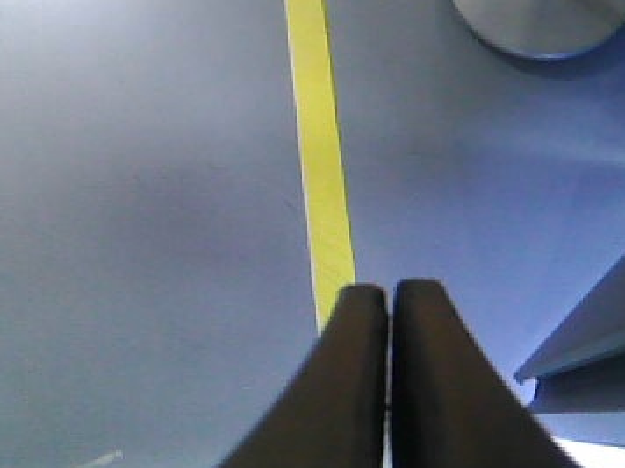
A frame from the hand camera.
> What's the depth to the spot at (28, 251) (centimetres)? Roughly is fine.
It's roughly 124 centimetres from the lens.
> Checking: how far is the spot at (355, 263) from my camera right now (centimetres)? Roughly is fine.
About 124 centimetres from the camera.
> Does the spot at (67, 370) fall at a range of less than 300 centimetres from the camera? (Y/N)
Y
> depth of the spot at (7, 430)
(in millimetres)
Maybe 1186 millimetres.
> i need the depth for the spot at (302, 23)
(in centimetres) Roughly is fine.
132 centimetres from the camera.
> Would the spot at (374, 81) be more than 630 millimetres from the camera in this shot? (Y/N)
Y
